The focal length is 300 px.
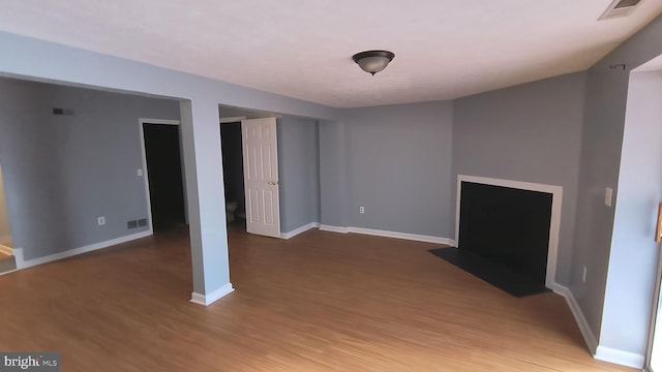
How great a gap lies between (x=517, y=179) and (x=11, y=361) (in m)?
4.79

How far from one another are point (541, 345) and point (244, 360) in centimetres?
223

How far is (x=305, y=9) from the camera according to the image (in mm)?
1375

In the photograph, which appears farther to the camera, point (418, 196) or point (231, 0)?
point (418, 196)

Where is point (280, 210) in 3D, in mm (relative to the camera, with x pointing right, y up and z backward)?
(-830, -402, -5012)

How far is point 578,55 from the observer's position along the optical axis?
2.21 meters

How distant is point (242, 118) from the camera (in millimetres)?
5113

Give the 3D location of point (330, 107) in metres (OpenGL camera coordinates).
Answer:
(-0.01, 1.25, -4.85)

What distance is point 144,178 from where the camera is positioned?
5.13 metres

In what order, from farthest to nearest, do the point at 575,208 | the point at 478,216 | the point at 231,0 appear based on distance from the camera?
the point at 478,216 → the point at 575,208 → the point at 231,0

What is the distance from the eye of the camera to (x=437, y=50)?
6.63 ft

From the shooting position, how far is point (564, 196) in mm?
2988

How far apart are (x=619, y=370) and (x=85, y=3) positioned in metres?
3.69

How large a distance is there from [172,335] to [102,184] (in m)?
3.30

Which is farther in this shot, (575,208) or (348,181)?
(348,181)

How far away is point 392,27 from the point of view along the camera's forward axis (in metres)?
1.61

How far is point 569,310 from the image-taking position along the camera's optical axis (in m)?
2.77

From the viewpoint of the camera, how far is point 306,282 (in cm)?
342

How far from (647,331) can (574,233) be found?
1.05m

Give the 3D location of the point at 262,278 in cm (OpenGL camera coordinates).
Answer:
(-80, -108, -353)

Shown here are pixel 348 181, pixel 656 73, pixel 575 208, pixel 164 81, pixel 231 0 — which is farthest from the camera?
pixel 348 181

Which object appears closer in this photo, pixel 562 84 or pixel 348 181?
pixel 562 84

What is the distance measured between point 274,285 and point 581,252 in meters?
2.97
